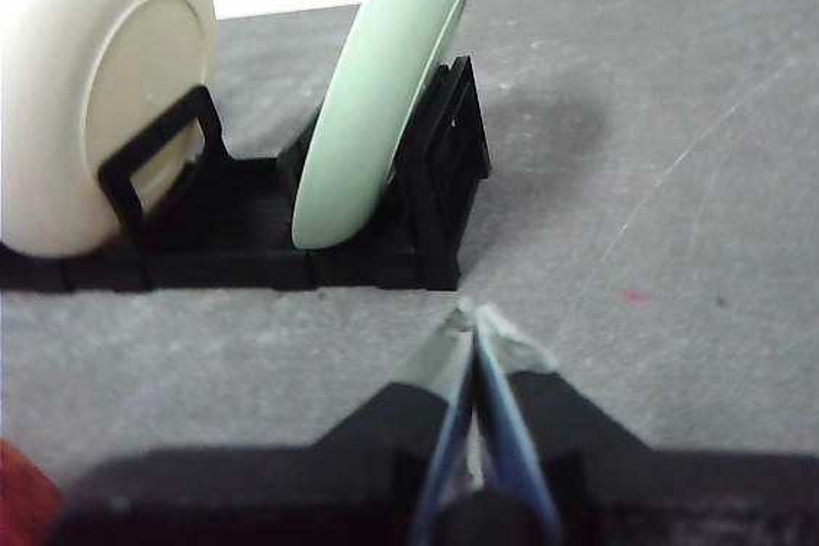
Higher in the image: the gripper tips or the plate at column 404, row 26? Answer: the plate at column 404, row 26
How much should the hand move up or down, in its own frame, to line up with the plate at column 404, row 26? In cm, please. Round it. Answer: up: 4 cm
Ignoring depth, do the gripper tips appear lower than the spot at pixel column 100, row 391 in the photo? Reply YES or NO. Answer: NO
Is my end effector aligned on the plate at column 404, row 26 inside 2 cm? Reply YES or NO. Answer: NO
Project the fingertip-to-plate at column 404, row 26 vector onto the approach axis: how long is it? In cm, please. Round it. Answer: 14 cm
